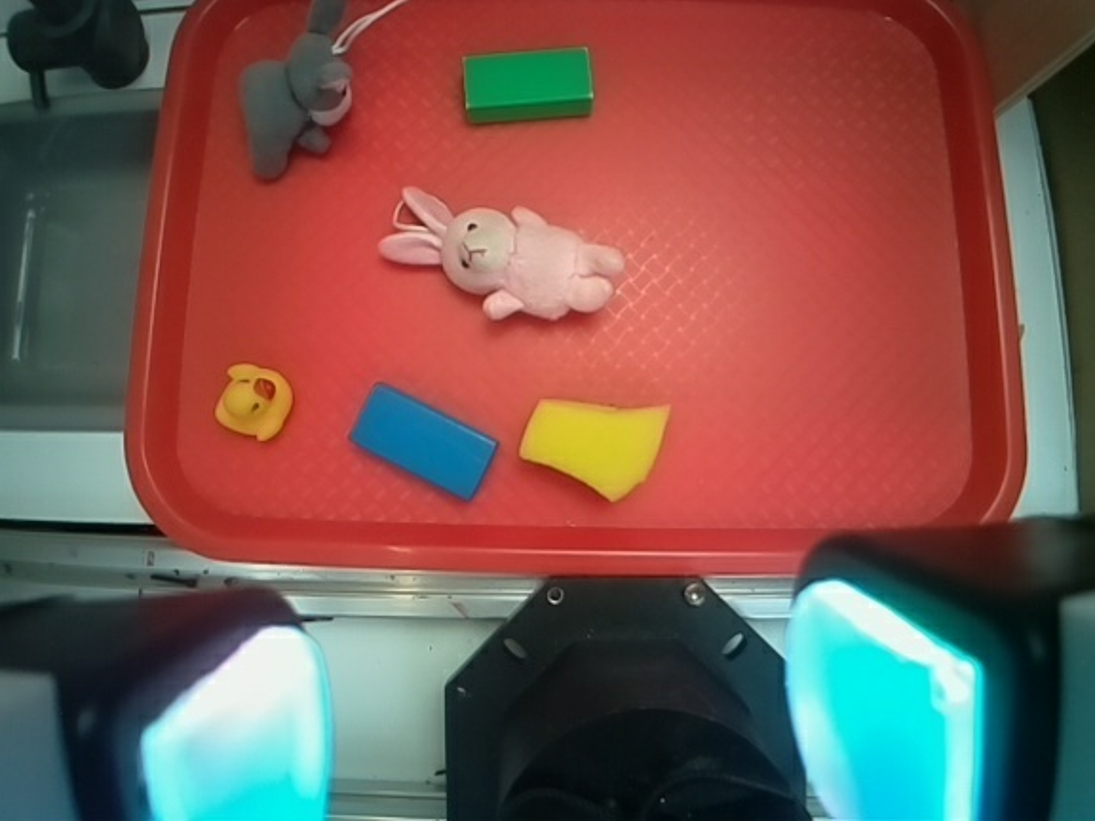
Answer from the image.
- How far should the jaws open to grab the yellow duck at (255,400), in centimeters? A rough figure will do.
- Roughly 3 centimeters.
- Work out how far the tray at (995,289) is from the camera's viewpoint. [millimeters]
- Roughly 285 millimeters.
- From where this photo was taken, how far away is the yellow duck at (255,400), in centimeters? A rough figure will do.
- Roughly 28 centimeters.
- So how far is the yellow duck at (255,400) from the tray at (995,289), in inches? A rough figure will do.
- Roughly 14 inches.
